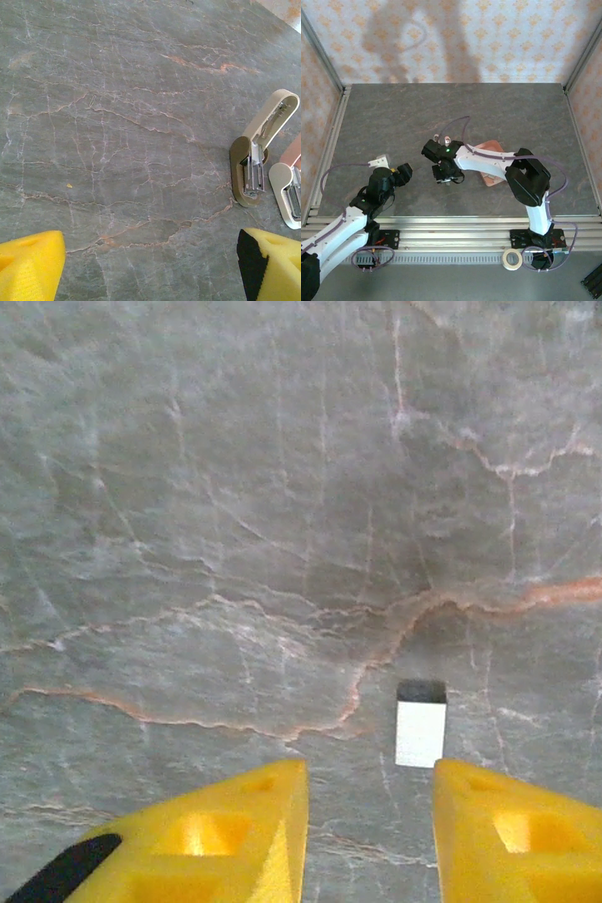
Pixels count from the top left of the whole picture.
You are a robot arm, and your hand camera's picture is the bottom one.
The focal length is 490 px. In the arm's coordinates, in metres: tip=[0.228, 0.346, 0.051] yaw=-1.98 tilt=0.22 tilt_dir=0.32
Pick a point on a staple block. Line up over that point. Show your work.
Staple block: at (420, 727)
Going straight down, the gripper lands at: (391, 697)
Gap right in the picture ~ 0.008 m
Gap up in the picture ~ -0.005 m
Picture right, in the arm's axes = (cos(yaw), sin(yaw)) = (cos(-1.98), sin(-1.98)) = (-0.398, -0.917)
Picture up, in the arm's axes = (-sin(yaw), cos(yaw)) = (0.917, -0.398)
Move = gap right * picture right + gap up * picture up = 0.008 * (-0.398, -0.917) + (-0.005) * (0.917, -0.398) = (-0.008, -0.005) m
New position = tip + move = (0.228, 0.346) + (-0.008, -0.005) = (0.220, 0.341) m
Distance to move = sqrt((-0.008)**2 + (-0.005)**2) = 0.009 m
Lined up already (within 0.02 m)? 0.009 < 0.02, so yes
